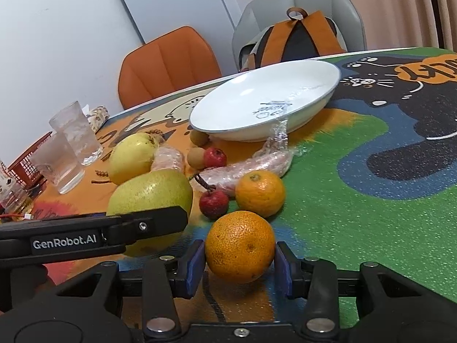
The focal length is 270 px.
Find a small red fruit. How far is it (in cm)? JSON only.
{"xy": [214, 158], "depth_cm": 29.1}
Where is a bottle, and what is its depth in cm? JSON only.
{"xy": [11, 199], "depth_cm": 43.2}
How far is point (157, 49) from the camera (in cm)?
113.1
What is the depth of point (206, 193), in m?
0.242
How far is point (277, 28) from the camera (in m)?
0.773
